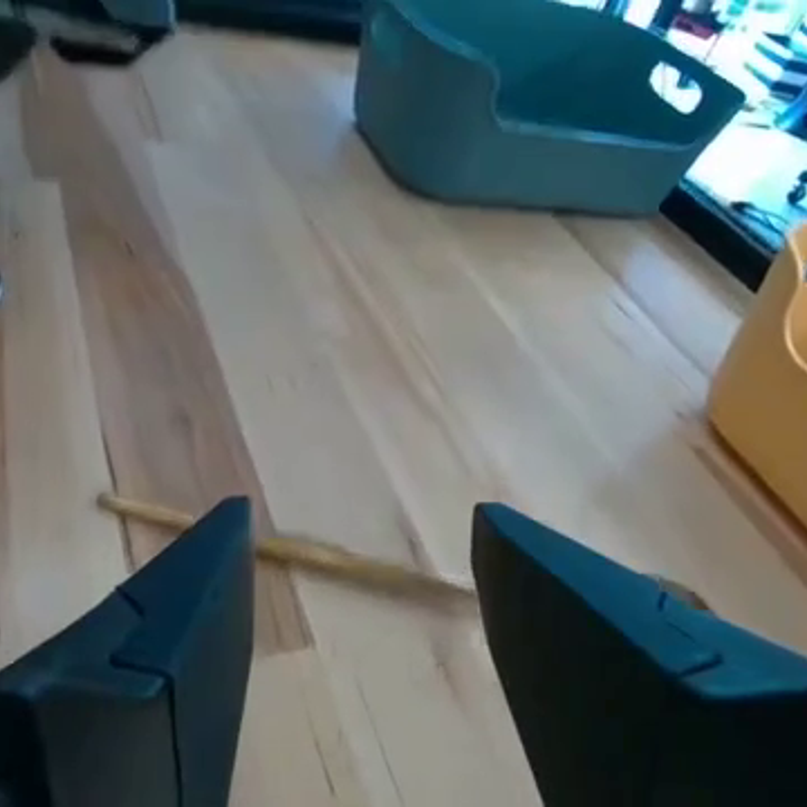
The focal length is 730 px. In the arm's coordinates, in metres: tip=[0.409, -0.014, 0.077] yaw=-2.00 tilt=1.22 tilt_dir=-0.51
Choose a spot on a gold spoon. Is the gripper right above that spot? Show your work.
Gold spoon: at (299, 550)
Where the gripper would land: (279, 767)
Gap right in the image ≈ 0.002 m
Gap up in the image ≈ 0.059 m
Image right, in the arm's axes = (cos(yaw), sin(yaw)) = (cos(-2.00), sin(-2.00)) = (-0.416, -0.909)
Image up, in the arm's axes = (-sin(yaw), cos(yaw)) = (0.909, -0.416)
Move = gap right × image right + gap up × image up = 0.002 × (-0.416, -0.909) + 0.059 × (0.909, -0.416) = (0.053, -0.026) m
Goal = tip + move = (0.409, -0.014) + (0.053, -0.026) = (0.462, -0.040) m
Length of the move = √(0.053² + (-0.026)²) = 0.059 m
Lined up (within 0.02 m)? 0.059 ≥ 0.02, so no
